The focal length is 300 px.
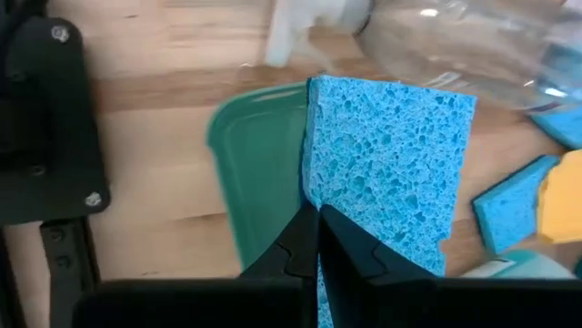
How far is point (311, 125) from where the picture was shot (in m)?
0.101

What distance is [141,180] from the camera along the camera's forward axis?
0.739ft

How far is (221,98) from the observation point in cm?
23.0

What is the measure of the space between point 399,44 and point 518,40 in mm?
135

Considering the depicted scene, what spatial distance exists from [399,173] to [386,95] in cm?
2.9

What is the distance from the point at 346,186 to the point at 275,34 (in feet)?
0.441

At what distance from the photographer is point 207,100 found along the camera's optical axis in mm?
228

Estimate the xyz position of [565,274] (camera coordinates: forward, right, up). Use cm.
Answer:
(26.4, 24.7, -9.8)

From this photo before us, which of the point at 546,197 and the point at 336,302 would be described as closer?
the point at 336,302

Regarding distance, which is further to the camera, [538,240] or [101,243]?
[538,240]

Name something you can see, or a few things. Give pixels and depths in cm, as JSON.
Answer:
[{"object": "blue sponge", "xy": [391, 155], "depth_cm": 10.6}, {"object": "green container", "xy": [259, 173], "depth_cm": 23.7}]

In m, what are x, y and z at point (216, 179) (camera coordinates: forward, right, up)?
(0.239, -0.062, -0.010)

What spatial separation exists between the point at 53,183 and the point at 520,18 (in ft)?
1.381

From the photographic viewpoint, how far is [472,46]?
0.278 m

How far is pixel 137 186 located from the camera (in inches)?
8.86

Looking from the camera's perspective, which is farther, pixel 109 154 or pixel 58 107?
pixel 109 154

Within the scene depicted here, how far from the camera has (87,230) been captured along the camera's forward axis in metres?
0.218

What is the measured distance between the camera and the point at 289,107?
0.773ft
